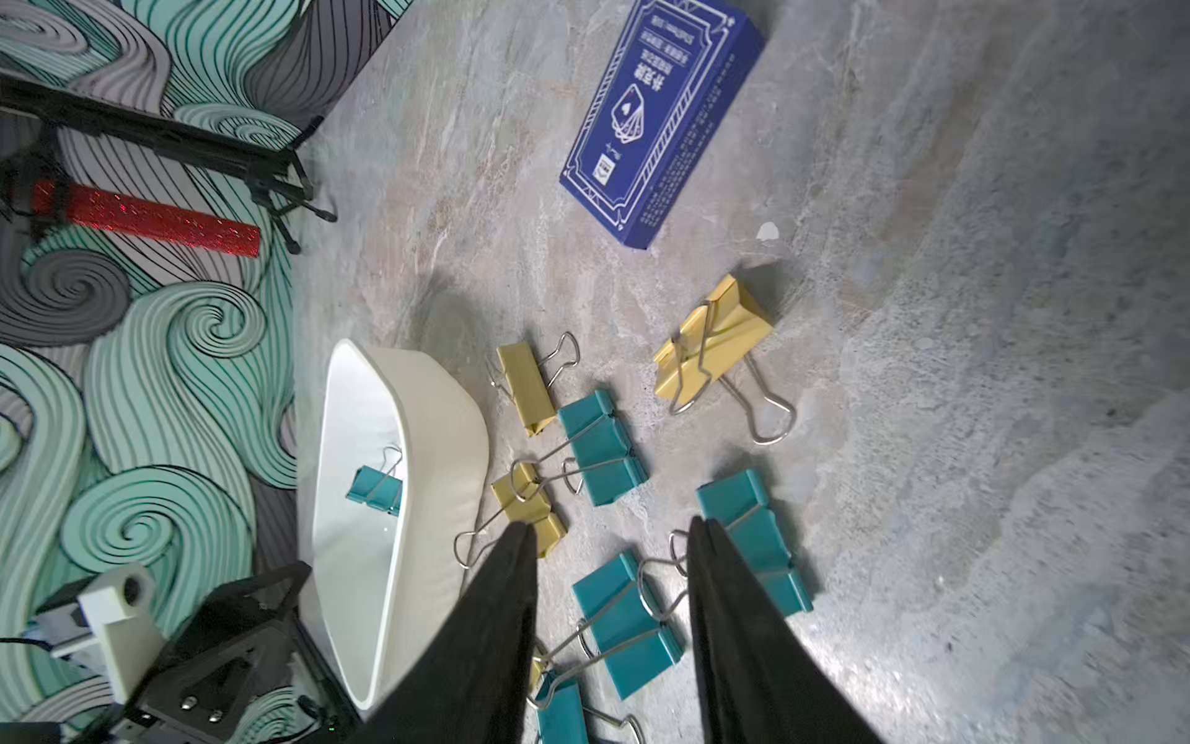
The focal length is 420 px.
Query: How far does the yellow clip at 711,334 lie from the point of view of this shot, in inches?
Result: 6.9 inches.
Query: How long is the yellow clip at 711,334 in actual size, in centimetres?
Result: 5.8 centimetres.
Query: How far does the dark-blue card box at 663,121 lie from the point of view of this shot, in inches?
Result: 7.2 inches.
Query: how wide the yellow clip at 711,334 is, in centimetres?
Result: 2.8 centimetres.
